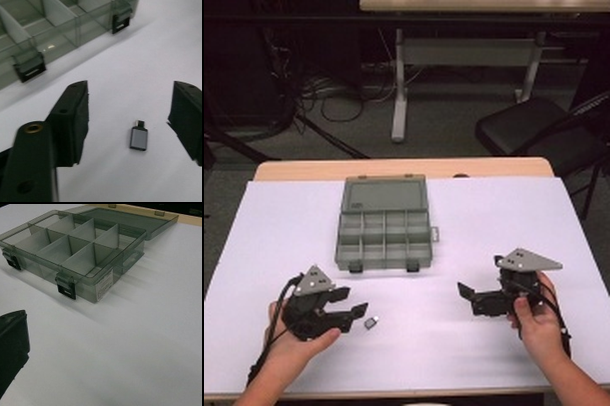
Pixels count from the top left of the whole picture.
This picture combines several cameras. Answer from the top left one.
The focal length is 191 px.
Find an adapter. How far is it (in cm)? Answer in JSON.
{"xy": [139, 136], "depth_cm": 16.6}
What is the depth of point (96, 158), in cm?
15.8
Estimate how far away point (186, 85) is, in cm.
9.8
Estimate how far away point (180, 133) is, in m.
0.096
